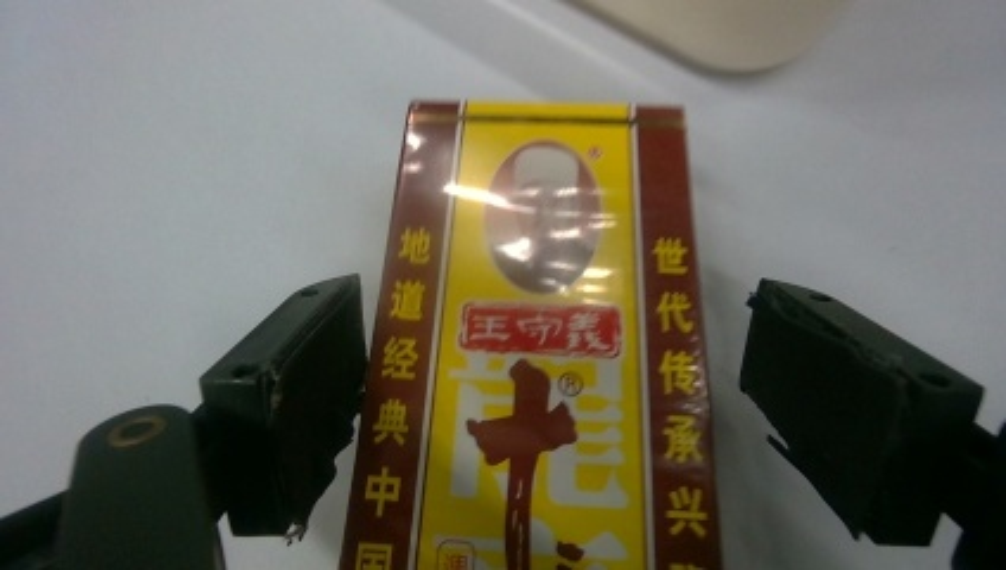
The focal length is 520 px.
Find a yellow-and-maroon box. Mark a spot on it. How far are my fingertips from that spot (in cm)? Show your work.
Where the fingertips would meet: pixel (542, 314), depth ~ 11.2 cm
Yellow-and-maroon box: pixel (535, 450), depth ~ 8.4 cm
Ahead = object depth - fingertip depth = 8.4 - 11.2 = -2.8 cm
Right of the fingertips ~ -0.4 cm
Down from the fingertips ~ 2.0 cm
Distance = sqrt(ahead**2 + right**2 + down**2) = sqrt((-2.8)**2 + (-0.4)**2 + 2.0**2) = 3.5 cm
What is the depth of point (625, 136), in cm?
10.5
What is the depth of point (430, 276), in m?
0.10
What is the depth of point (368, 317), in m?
0.12
